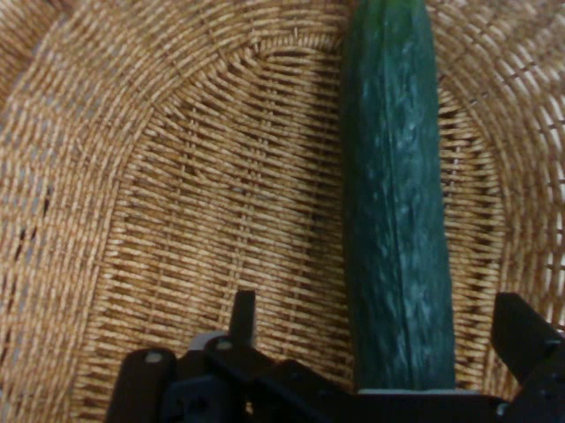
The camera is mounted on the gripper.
Measure how far the woven basket located at (177,194) and the spot at pixel (178,282) are from each other. A rough figure will do.
0.04 m
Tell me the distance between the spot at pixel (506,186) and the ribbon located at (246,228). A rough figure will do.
There isn't a ribbon in this view.
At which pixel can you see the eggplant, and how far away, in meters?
No eggplant in view, so I can't say.
In this photo, does the dark green cucumber located at (395,203) lie less than 0.14 m from the point the shot was taken from? (Y/N)
N
What's the z-distance of the spot at pixel (242,195) from the camera? A rough figure will do.
It's 0.24 m away.
From where this photo was taken, how far away is the spot at pixel (297,300)? A rough figure will do.
That's 0.23 m.
